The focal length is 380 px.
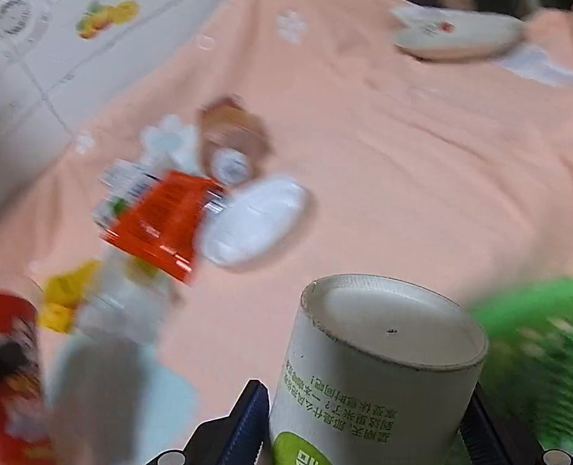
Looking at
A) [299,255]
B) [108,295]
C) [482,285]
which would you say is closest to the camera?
[482,285]

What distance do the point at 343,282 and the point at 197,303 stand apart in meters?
0.199

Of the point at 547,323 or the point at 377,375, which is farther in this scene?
the point at 547,323

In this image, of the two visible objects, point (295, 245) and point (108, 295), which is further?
point (108, 295)

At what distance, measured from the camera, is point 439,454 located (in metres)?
0.082

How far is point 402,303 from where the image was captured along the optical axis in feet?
0.332

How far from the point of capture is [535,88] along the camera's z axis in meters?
0.294

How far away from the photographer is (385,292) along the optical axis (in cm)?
10.6

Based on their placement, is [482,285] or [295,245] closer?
[482,285]

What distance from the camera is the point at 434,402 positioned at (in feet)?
0.247

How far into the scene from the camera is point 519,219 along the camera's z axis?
7.71 inches

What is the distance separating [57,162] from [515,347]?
650 mm

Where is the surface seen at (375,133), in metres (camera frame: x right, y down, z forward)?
(0.078, -0.093, 0.335)

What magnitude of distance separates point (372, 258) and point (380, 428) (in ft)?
0.523

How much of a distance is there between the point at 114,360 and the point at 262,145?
10.90 inches

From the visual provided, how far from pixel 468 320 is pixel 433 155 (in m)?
0.202

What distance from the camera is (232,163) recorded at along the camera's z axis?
1.129 feet

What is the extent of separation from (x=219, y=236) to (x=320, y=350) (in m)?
0.241

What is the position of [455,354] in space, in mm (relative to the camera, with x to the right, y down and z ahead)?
(39, 28, 80)

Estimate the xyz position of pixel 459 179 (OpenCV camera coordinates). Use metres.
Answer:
(0.115, -0.039, 0.239)

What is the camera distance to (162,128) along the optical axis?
56.2 cm

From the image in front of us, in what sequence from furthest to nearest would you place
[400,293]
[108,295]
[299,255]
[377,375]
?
[108,295]
[299,255]
[400,293]
[377,375]

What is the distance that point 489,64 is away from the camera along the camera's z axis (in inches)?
14.62
